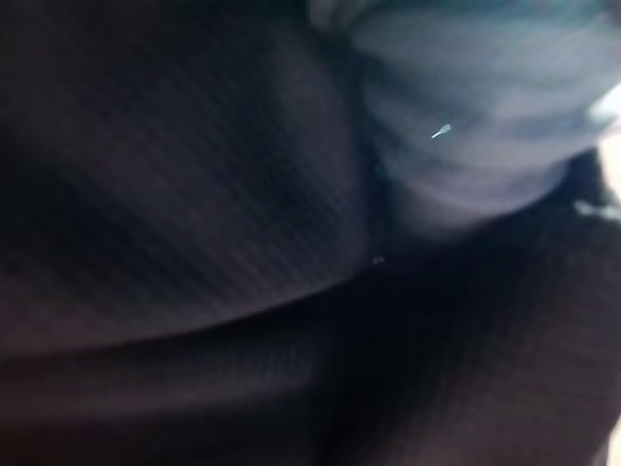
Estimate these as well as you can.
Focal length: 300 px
Question: Checking: how far is the point at (9, 334) from my camera right now?
Answer: Approx. 96 mm.

Question: How far is the point at (93, 300) from me, looking through this camera?
Answer: Approx. 105 mm.

Question: What's the camera's distance to the point at (23, 295)?
Answer: Approx. 97 mm.

Question: Please tell me the depth of the point at (4, 298) as seen from the camera.
Answer: Approx. 96 mm.

Question: depth from camera for the point at (15, 397)
Answer: Approx. 112 mm.

Question: Please give distance of the point at (15, 397) from the point at (93, 300).
Answer: Approx. 53 mm.

Question: What's the depth of the point at (41, 340) in this frame?
Answer: Approx. 100 mm.

